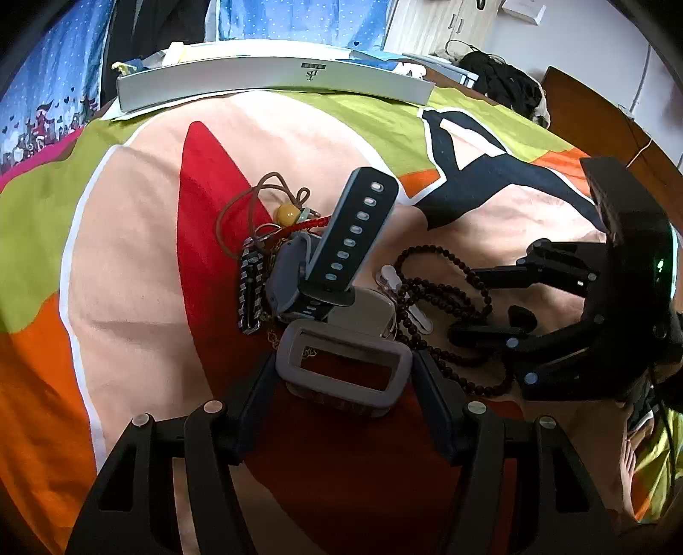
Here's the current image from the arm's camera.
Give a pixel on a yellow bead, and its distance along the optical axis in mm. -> (288,213), 171 millimetres
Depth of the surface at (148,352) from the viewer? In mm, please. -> 100 millimetres
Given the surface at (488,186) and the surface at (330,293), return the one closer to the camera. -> the surface at (330,293)
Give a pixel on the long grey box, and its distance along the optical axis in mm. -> (273,78), 176 millimetres
